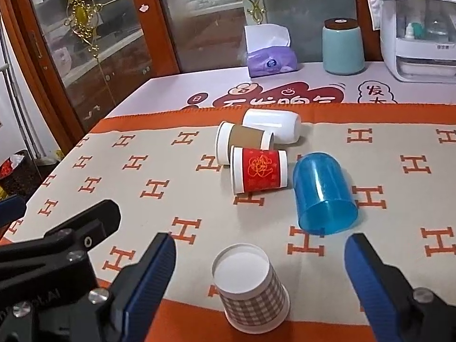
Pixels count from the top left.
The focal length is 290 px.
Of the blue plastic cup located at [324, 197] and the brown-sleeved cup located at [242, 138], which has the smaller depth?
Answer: The blue plastic cup.
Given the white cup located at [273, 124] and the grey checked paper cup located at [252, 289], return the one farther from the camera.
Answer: The white cup.
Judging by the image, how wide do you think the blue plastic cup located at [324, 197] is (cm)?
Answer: 6.8 centimetres.
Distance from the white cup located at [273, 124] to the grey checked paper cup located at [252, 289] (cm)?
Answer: 30.9 centimetres.
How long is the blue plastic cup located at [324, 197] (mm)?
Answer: 109 millimetres.
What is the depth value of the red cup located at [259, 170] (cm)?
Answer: 39.6 centimetres.
